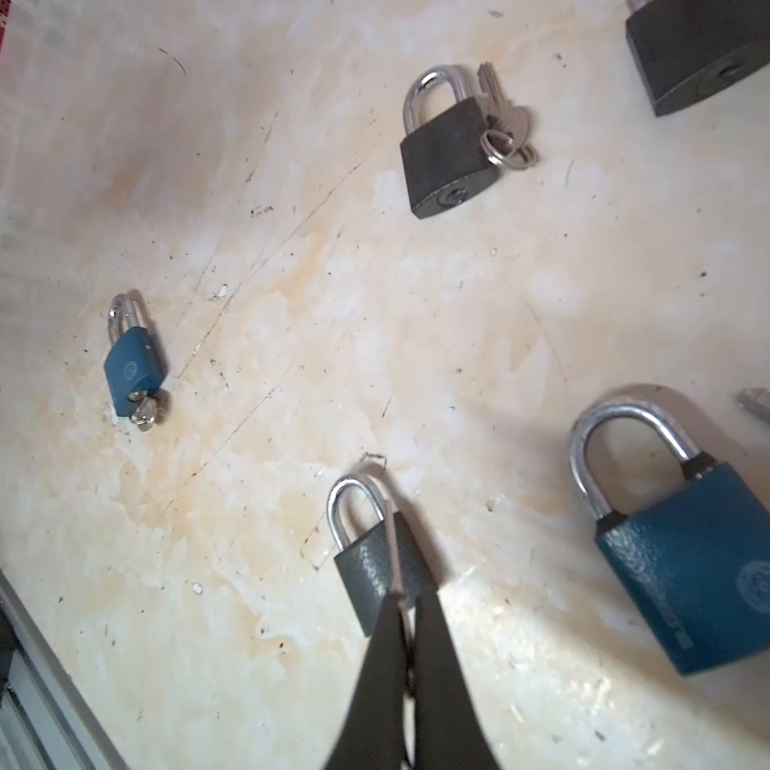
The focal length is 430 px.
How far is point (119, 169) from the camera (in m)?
0.30
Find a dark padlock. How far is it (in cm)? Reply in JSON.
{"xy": [365, 568], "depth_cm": 15.2}
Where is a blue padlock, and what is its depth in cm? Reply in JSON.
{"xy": [134, 367], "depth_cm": 24.3}
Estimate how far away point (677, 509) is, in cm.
10.5
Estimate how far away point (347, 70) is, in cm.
19.7
